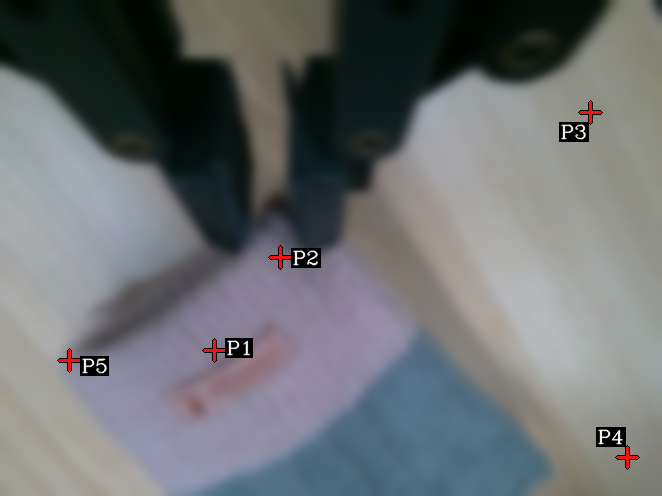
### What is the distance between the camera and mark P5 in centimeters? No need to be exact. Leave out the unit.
11

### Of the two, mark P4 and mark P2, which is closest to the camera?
mark P2

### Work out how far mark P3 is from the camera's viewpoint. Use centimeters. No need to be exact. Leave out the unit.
14

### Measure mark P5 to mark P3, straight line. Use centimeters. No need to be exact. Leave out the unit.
16

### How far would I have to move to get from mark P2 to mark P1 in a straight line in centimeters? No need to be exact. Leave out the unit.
3

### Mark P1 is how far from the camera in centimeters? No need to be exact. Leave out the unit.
11

